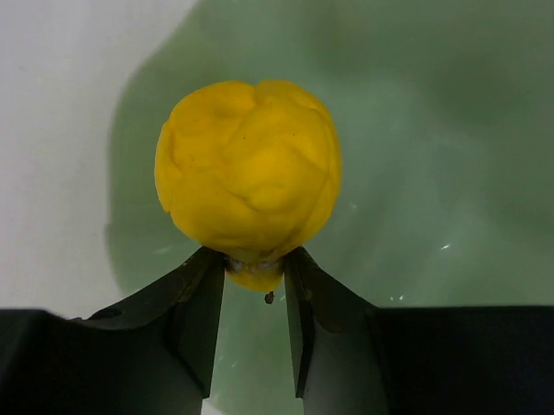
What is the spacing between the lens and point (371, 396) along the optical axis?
1.64 inches

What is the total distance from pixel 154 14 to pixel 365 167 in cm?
15.3

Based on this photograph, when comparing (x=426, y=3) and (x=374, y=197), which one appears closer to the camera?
(x=426, y=3)

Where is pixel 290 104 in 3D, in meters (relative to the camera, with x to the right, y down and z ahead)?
(0.004, -0.032, 0.111)

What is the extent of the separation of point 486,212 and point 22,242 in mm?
318

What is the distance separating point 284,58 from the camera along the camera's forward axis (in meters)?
0.165

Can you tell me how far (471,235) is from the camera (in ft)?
0.663

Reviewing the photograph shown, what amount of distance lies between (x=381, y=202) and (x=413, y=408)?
0.602 feet

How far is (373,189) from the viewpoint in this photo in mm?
206

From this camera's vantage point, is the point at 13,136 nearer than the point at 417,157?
No

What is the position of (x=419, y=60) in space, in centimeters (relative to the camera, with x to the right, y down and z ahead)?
(6.5, -6.7, 16.5)

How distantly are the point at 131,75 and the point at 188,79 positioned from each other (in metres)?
0.088

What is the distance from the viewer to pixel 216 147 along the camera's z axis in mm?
106

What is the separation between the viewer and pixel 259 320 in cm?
20.7

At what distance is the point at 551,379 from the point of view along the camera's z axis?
0.030 meters

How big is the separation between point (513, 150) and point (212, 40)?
0.149 meters

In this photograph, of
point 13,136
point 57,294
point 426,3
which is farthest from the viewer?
point 57,294

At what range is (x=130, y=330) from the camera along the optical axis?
0.165 ft

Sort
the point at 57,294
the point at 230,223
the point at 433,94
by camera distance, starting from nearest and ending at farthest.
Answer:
the point at 230,223, the point at 433,94, the point at 57,294

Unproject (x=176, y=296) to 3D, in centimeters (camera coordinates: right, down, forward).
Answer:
(-2.4, 2.1, 8.5)

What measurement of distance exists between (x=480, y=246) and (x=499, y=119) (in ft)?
0.232

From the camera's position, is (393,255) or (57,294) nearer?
(393,255)

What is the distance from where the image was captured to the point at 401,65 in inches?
6.69
